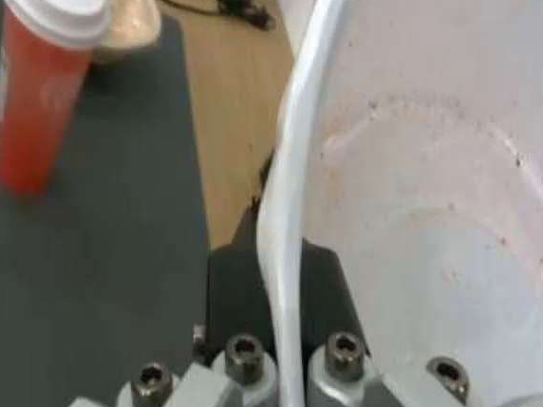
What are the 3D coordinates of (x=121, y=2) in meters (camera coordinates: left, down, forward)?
(0.219, -0.218, 0.655)

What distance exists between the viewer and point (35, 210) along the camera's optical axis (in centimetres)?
48.0

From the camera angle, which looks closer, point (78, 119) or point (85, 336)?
point (85, 336)

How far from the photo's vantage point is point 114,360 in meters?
0.450

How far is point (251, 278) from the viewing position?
0.123 metres

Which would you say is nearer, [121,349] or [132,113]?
[121,349]

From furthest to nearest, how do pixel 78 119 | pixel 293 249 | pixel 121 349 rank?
pixel 78 119 → pixel 121 349 → pixel 293 249

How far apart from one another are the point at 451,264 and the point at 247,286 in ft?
0.339

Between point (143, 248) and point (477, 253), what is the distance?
0.421 m

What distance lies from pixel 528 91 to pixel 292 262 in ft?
0.419

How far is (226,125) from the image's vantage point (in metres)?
0.752

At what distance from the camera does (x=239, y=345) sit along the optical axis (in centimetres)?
10.0

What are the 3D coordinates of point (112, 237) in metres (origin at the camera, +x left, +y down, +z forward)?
(0.187, 0.030, 0.520)

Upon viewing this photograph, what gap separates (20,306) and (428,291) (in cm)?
39.0

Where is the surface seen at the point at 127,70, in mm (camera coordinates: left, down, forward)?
(216, -149, 674)

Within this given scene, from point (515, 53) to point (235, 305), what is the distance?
0.440 ft

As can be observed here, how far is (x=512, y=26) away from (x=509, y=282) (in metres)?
0.075

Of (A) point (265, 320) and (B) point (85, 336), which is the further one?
(B) point (85, 336)

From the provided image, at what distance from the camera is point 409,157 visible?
18.4 cm

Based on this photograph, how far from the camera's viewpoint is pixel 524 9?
17.5 centimetres

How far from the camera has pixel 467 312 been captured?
189 millimetres

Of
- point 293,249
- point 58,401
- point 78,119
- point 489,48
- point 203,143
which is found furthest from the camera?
point 203,143

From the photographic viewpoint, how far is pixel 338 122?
0.170 meters
